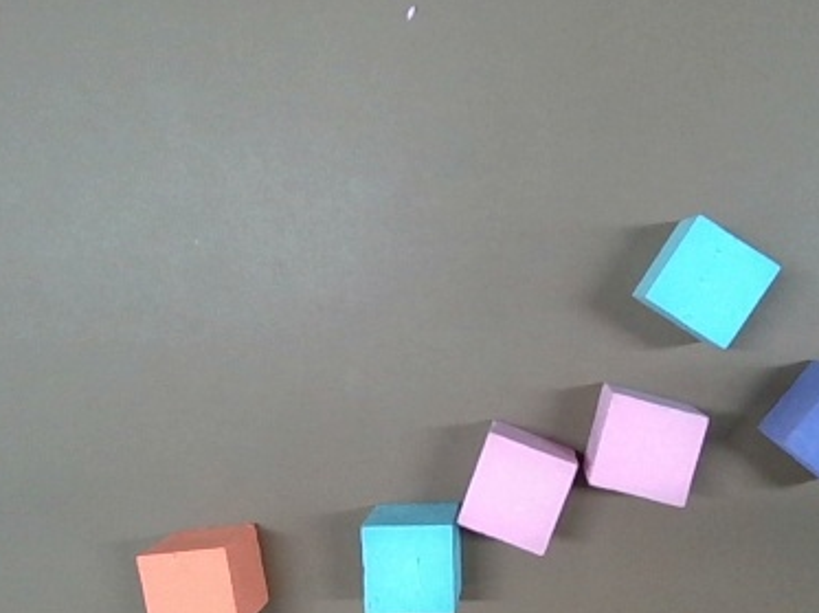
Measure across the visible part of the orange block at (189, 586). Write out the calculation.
Actual span ≈ 8.3 cm
Edges: (143, 593), (266, 575)
Apparent span = sqrt((266 - 143)^2 + (593 - 575)^2) = 124 px
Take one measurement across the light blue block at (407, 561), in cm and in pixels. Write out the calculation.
Actual span ≈ 6.3 cm
Edges: (361, 563), (459, 559)
Apparent span = sqrt((459 - 361)^2 + (563 - 559)^2) = 98 px
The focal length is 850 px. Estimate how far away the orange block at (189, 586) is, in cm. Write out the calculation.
Depth = focal length * actual span / apparent span = 850 * 8.3 / 124 = 56.9 cm
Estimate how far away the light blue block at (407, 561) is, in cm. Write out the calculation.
Depth = focal length * actual span / apparent span = 850 * 6.3 / 98 = 54.6 cm
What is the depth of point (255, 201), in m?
0.570
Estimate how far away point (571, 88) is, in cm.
55.4
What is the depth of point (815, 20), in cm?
54.3
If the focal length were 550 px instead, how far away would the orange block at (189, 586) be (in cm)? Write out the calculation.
Depth = focal length * actual span / apparent span = 550 * 8.3 / 124 = 36.8 cm
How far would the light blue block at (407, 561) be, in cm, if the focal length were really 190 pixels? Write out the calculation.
Depth = focal length * actual span / apparent span = 190 * 6.3 / 98 = 12.2 cm
